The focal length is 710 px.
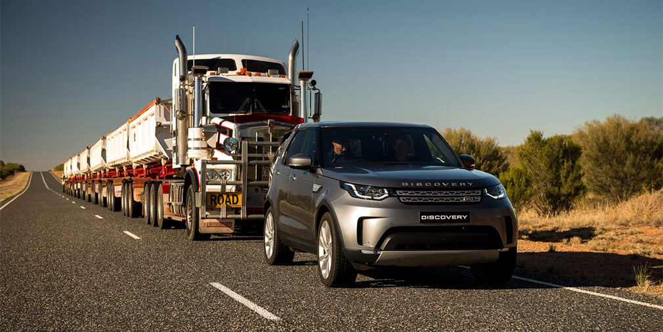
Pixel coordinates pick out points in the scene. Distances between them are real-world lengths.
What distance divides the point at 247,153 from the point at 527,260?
211 inches

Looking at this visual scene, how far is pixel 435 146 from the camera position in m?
8.89

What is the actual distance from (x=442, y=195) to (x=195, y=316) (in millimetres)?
2682

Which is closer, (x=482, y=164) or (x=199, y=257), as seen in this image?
(x=199, y=257)

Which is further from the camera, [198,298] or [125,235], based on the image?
[125,235]

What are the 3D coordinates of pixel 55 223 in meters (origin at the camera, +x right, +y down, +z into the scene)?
(-7.70, 1.59, 19.73)

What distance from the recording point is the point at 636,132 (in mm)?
29266

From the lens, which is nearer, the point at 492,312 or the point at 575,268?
the point at 492,312

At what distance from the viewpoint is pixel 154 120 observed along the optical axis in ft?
62.1

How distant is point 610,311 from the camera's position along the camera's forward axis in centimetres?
657

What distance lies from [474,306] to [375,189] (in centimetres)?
150

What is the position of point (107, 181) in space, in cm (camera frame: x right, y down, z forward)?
(-945, 67, 2991)

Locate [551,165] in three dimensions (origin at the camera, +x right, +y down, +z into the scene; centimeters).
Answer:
(804, -2, 2583)

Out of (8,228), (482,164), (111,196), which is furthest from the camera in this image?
(482,164)

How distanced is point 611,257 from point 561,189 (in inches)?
583

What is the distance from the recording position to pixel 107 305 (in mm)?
7121

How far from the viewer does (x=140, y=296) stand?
7.57m

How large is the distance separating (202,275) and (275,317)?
3.00 m

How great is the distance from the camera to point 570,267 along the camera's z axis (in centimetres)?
991

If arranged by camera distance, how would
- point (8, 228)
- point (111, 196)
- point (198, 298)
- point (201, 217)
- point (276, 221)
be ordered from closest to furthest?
point (198, 298) → point (276, 221) → point (201, 217) → point (8, 228) → point (111, 196)

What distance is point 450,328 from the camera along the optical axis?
5.86 m

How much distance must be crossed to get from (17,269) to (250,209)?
4334 mm

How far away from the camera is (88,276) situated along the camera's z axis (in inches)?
362
